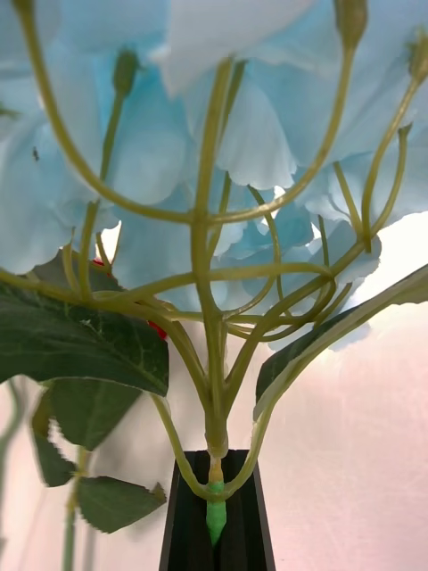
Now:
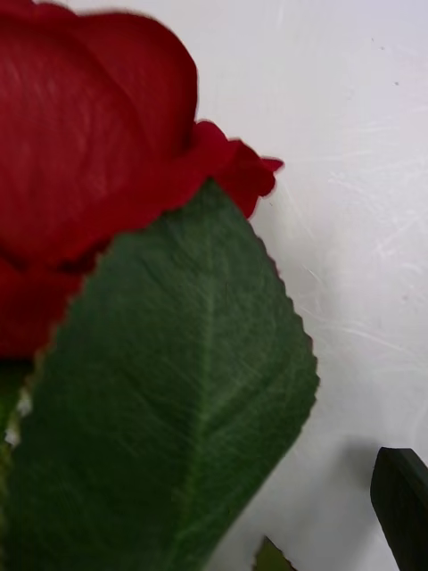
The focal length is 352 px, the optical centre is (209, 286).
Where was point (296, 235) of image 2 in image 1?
[200, 335]
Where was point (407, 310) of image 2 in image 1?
[246, 375]
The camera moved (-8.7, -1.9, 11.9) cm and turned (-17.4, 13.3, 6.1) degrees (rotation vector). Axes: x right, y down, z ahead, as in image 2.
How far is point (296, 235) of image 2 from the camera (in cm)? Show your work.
In image 1: (200, 335)
Lens distortion: small
Corrected for the turn = (200, 335) rotated by (17.4, -13.3, -6.1) degrees = (115, 232)
Disparity in x = 115 - 296 = -181 px
Pixels from centre = 115 - 209 = -94 px
Depth = (focal length * move right - pixels from centre * move ahead) / disparity = (352 * (-8.7) - (-94) * 11.9) / (-181) = (-3062.4 - (-1118.6)) / (-181) = -1943.8 / (-181) = 10.7 cm
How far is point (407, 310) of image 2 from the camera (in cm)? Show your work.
In image 1: (246, 375)
Lens distortion: small
Corrected for the turn = (246, 375) rotated by (17.4, -13.3, -6.1) degrees = (167, 266)
Disparity in x = 167 - 407 = -240 px
Pixels from centre = 167 - 209 = -42 px
Depth = (focal length * move right - pixels from centre * move ahead) / disparity = (352 * (-8.7) - (-42) * 11.9) / (-240) = (-3062.4 - (-499.8)) / (-240) = -2562.6 / (-240) = 10.7 cm
